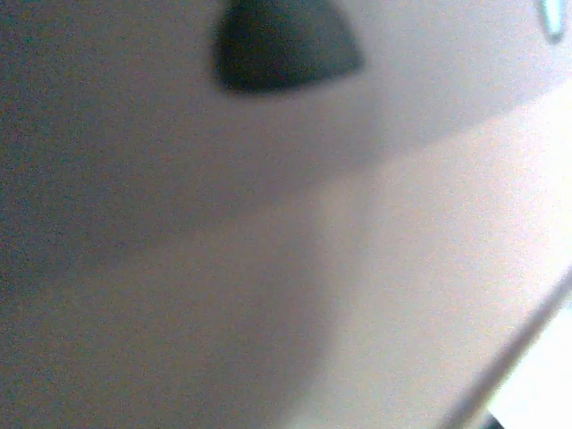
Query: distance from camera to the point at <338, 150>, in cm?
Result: 13.6 centimeters.
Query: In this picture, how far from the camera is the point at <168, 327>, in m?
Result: 0.099 meters.
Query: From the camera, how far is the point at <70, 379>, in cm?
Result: 8.5 centimeters.
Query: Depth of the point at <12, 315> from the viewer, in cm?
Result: 7.8 centimeters.
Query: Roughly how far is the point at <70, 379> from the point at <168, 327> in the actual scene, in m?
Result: 0.025 meters.
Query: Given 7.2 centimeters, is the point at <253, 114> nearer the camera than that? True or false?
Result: False.
